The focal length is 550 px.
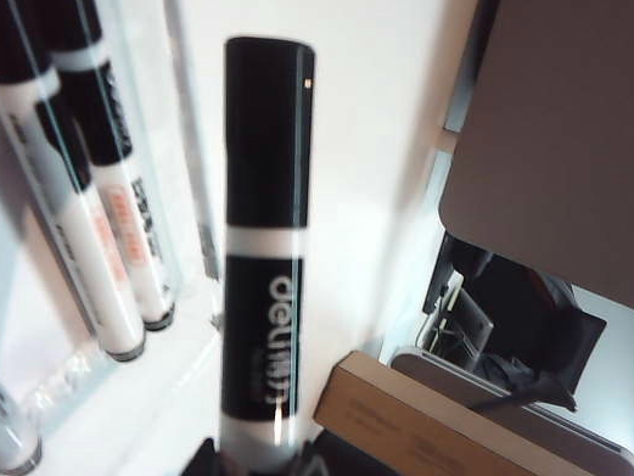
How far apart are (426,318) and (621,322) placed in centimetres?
230.0

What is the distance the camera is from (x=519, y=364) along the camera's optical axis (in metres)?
1.93

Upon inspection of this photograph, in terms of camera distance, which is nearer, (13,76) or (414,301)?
(13,76)

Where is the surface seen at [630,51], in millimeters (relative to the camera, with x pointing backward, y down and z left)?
(-442, -147, -247)

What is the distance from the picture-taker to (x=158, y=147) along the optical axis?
166 mm

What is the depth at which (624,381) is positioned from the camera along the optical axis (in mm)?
2968

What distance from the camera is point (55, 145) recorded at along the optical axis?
13.0 cm

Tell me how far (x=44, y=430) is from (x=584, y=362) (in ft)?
6.42

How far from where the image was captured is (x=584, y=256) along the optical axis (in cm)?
54.1

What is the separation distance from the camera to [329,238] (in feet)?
1.30

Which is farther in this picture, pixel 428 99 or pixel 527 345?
pixel 527 345

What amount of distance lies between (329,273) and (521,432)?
382 mm

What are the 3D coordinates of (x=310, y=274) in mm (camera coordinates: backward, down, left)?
(-391, 26, 4)

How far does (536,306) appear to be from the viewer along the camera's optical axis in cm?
194.7

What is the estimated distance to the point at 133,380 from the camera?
235 millimetres

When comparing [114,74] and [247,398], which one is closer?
[247,398]

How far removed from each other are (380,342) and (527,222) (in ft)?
0.89

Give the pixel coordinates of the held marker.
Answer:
(264, 255)

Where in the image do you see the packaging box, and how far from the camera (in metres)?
[192,168], 0.180 metres
